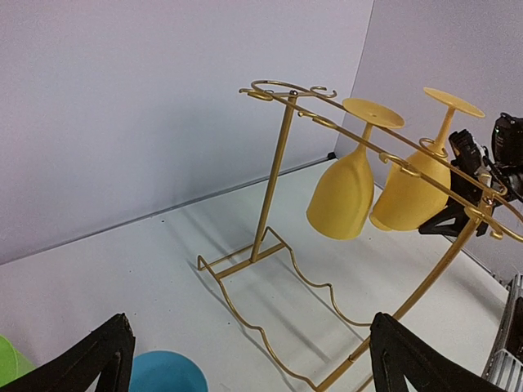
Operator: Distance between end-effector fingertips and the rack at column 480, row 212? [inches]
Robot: 7.1 inches.
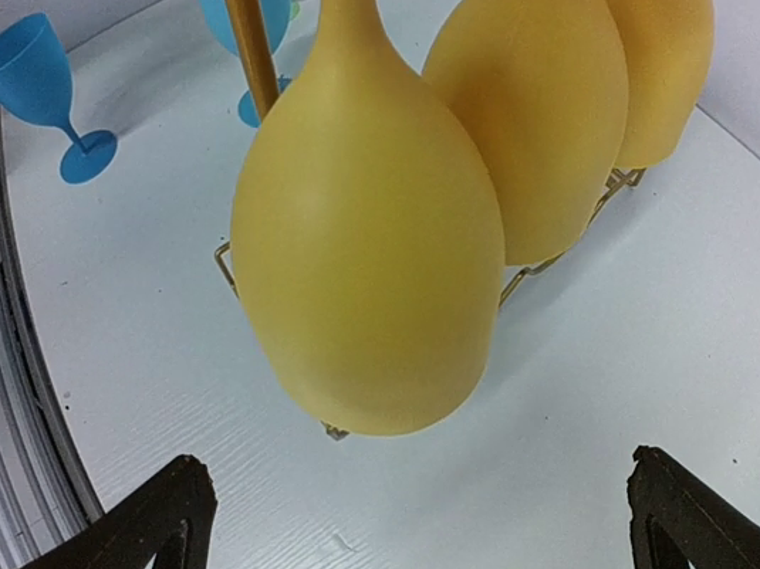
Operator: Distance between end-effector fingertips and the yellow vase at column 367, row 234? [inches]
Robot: 2.1 inches.
